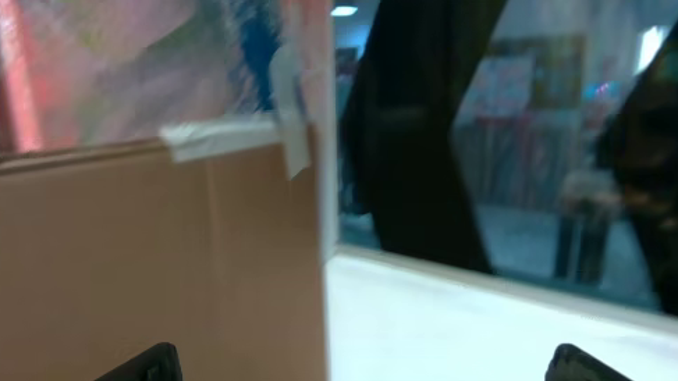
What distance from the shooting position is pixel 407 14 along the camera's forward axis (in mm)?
676

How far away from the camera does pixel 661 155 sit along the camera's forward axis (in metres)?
0.511

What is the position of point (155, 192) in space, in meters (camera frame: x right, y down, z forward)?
(-0.214, 0.003, 0.539)

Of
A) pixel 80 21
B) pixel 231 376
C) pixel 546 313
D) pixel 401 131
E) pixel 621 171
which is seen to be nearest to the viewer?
pixel 80 21

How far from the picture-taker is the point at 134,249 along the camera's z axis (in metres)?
0.525

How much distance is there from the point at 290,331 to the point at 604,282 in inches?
18.90

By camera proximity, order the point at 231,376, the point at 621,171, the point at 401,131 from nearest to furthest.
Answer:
1. the point at 621,171
2. the point at 231,376
3. the point at 401,131

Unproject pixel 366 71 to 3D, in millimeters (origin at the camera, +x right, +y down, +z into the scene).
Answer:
(46, -191, 736)

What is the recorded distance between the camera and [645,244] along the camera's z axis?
0.537 metres

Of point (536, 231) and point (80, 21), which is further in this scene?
point (536, 231)

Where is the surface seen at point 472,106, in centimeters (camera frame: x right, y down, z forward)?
(19.0, -12.0, 64.0)

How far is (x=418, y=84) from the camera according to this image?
2.248 ft

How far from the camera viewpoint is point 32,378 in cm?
45.4

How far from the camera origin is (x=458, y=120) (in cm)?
65.6

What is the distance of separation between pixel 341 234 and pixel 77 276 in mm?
445

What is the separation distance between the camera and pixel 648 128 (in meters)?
0.515

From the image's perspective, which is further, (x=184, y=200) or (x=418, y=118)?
(x=418, y=118)

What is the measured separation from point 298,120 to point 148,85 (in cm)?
24.4

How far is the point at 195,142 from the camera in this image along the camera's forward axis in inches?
22.63

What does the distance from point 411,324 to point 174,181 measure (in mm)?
428

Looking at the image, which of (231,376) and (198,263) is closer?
(198,263)

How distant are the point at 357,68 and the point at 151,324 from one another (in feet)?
1.591

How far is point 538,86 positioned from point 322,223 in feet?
1.318
